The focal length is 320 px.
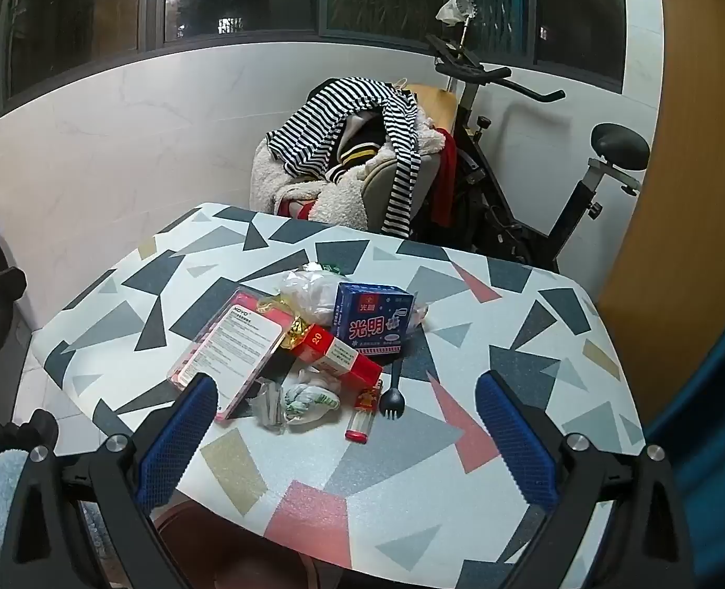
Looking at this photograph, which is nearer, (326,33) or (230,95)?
(230,95)

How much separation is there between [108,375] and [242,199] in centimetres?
103.0

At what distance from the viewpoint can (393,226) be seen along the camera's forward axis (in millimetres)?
872

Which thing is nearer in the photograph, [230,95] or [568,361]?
[568,361]

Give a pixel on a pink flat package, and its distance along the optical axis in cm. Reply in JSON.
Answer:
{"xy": [230, 349], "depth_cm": 35.6}

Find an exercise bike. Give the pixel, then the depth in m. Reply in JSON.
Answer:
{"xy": [571, 215], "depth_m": 0.815}

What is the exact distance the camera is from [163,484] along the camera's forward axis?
6.3cm

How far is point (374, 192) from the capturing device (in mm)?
788

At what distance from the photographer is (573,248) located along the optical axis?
41.91 inches

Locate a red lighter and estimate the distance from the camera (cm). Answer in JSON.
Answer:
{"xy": [362, 417], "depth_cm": 32.8}

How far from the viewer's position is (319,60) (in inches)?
40.36

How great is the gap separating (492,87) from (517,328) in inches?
49.38

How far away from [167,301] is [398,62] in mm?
1369

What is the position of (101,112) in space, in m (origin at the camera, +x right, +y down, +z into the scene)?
(-0.911, -0.641, 0.708)

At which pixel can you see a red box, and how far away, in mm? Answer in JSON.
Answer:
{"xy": [334, 357], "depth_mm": 309}

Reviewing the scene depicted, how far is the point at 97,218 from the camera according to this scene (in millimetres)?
908

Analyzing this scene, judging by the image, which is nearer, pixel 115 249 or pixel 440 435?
pixel 440 435

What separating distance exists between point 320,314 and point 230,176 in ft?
3.328

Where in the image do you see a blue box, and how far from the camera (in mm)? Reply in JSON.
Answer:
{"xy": [373, 320], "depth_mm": 363}

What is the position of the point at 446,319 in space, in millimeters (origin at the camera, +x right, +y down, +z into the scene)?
(127, 38, 473)

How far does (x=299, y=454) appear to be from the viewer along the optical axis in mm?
294

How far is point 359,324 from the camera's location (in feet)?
1.171

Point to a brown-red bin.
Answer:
[243,567]
